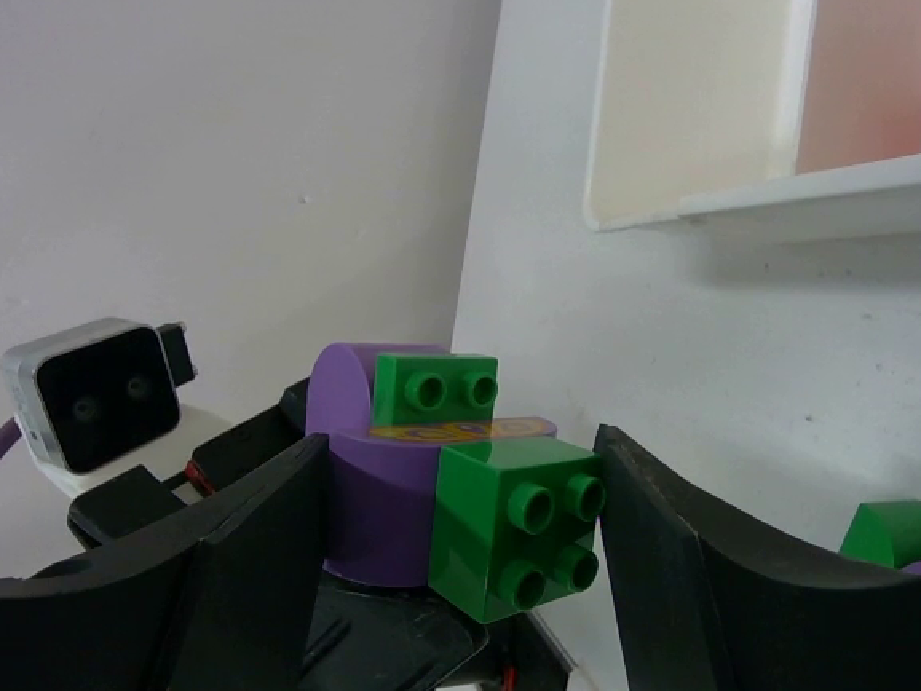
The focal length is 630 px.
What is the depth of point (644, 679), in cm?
10.4
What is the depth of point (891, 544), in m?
0.198
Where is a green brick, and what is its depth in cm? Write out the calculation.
Pixel: (519, 500)
Endpoints: (509, 615), (525, 437)
Size in the image = √((525 - 509)² + (615 - 437)²) = 179 px
True size ≈ 3.6 cm
Depth = focal length · true size / size in the image = 630 · 3.6 / 179 = 12.7 cm
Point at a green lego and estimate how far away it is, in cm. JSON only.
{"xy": [894, 535], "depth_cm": 19.9}
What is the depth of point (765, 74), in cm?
28.6
